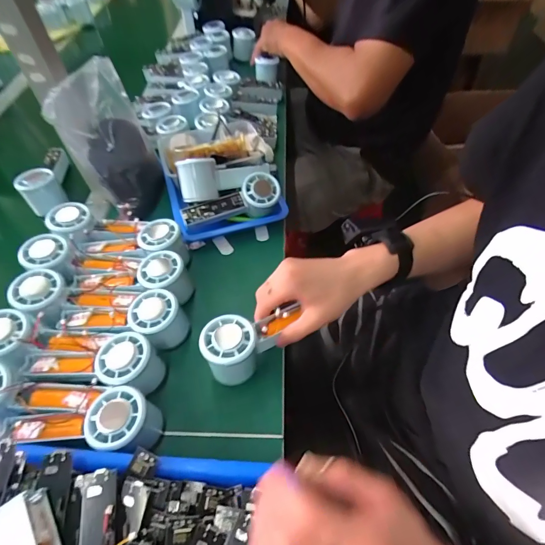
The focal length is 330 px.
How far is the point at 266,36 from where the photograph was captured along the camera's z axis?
2.613 ft

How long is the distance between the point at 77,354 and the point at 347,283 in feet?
1.04

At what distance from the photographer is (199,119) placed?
0.61 metres

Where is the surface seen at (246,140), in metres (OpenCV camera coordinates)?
(-0.042, -0.219, 0.552)

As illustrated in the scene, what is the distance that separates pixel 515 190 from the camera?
6.758 ft

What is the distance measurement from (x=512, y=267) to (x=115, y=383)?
1.223 feet

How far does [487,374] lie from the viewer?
0.955ft

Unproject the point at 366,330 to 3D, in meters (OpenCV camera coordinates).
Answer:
(0.127, 0.079, 0.449)

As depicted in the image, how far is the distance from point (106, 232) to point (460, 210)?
486mm

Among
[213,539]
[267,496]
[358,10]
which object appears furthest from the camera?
[358,10]

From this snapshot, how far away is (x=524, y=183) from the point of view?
2.01 metres

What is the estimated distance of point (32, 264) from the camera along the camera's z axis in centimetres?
42.0

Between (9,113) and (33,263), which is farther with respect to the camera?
(9,113)

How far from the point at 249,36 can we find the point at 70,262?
0.79 meters

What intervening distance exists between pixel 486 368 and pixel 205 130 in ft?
1.83

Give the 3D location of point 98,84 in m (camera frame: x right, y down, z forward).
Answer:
(-0.266, -0.287, 0.508)

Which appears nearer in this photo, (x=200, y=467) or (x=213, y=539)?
(x=213, y=539)

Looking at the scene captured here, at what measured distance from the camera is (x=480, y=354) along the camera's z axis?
0.30 metres

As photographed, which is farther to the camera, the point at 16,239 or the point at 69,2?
the point at 69,2

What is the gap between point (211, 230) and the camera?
1.646 ft

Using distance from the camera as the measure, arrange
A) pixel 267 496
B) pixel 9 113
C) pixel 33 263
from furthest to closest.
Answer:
pixel 9 113 > pixel 33 263 > pixel 267 496

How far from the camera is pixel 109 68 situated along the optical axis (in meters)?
0.48

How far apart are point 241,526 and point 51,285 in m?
0.34
